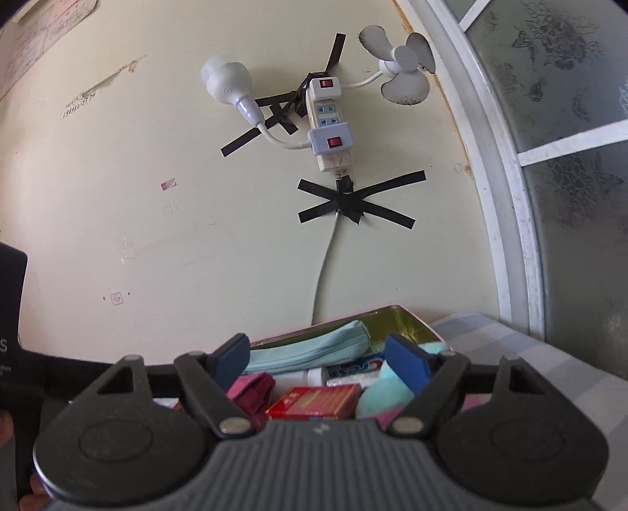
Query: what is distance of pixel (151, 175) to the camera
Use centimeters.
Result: 47.3 cm
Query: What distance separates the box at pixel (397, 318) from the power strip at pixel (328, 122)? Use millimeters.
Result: 345 mm
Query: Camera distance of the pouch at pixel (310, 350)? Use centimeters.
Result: 34.9 cm
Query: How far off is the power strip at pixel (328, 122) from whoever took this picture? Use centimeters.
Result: 43.3 cm
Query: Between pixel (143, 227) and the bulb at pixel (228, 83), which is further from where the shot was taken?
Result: Pixel (143, 227)
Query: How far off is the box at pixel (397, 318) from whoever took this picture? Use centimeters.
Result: 47.8 cm
